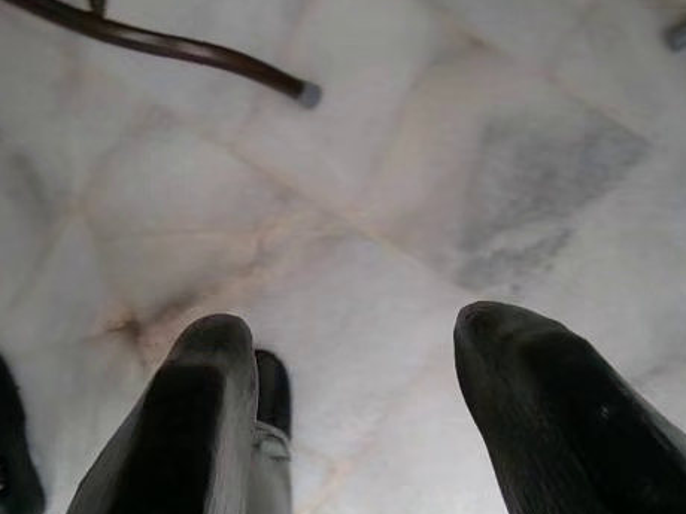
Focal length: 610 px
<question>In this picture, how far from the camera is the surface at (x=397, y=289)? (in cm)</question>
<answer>Approx. 65 centimetres.</answer>
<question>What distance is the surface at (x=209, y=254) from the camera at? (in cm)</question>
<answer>Approx. 64 centimetres.</answer>
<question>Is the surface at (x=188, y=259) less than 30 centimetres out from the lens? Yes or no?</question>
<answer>No.</answer>
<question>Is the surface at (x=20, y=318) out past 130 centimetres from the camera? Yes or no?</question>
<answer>No.</answer>
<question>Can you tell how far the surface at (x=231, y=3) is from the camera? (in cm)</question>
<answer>Approx. 67 centimetres.</answer>
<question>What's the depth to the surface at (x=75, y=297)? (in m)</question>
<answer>Approx. 0.62 metres.</answer>
